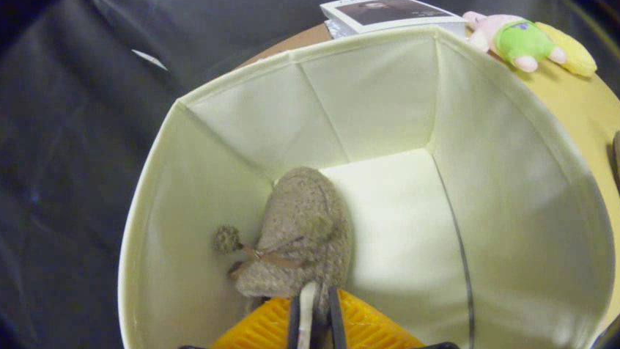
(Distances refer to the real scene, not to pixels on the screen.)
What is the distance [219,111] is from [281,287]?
0.524 ft

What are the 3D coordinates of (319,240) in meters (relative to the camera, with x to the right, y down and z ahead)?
(0.007, 0.055, 0.168)

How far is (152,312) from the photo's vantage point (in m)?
0.10

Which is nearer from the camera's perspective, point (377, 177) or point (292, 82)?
point (292, 82)

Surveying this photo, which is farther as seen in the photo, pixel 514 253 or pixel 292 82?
pixel 292 82

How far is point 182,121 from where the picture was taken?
17.3 centimetres

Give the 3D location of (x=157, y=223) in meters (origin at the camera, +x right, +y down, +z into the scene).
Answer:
(-0.099, 0.033, 0.130)

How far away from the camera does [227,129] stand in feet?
0.65

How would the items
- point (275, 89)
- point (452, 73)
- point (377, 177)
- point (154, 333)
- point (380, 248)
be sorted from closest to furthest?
point (154, 333)
point (452, 73)
point (275, 89)
point (380, 248)
point (377, 177)

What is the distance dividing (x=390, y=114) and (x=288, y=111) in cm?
8.4

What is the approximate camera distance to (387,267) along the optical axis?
184 mm

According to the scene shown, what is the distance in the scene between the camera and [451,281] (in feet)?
0.51

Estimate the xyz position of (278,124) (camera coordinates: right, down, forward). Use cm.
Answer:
(-2.6, -4.9, 19.8)

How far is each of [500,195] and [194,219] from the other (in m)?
0.20

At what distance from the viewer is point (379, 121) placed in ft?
0.64

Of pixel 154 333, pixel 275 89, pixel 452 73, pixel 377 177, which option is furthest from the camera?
pixel 377 177

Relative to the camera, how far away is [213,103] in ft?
0.57

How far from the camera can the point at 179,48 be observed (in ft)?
1.91

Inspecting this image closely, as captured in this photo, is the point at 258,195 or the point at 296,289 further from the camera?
the point at 258,195

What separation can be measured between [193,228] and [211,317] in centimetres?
7.7

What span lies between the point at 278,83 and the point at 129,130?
61.9 cm

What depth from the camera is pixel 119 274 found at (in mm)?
92

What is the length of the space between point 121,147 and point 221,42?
0.46m
